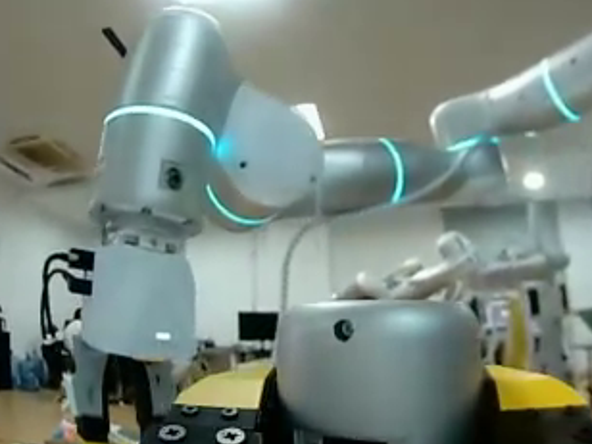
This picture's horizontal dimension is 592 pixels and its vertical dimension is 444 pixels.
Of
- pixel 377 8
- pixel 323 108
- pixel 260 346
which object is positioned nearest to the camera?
pixel 377 8

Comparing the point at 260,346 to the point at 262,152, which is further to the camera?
the point at 260,346

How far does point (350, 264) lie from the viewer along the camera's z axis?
16.992 ft

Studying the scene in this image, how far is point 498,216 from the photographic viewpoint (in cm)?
501.4

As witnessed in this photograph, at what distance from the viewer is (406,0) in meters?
2.002

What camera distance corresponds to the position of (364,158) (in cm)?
50.0

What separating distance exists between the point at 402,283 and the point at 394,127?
89.16 inches

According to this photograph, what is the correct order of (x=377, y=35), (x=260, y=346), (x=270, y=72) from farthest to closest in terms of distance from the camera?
(x=260, y=346)
(x=270, y=72)
(x=377, y=35)

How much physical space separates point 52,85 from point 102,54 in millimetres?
661

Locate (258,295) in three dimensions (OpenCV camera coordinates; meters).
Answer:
(-0.503, 0.940, 5.227)

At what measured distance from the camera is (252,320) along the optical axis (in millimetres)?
4639

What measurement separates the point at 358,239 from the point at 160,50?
505.3 centimetres

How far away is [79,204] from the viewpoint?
4991 millimetres

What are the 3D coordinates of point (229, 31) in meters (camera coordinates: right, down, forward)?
(-0.456, -1.151, 2.312)

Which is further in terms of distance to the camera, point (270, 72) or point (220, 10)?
point (270, 72)

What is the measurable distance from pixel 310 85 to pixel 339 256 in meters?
2.803

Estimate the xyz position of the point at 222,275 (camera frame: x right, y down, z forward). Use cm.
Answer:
(-99.5, 71.0, 533.3)

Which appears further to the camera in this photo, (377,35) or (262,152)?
(377,35)

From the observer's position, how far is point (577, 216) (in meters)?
4.454

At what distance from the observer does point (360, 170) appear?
0.494 m

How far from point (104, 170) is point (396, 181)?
361 millimetres

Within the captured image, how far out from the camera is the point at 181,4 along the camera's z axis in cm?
195.7

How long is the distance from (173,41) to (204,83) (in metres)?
0.048
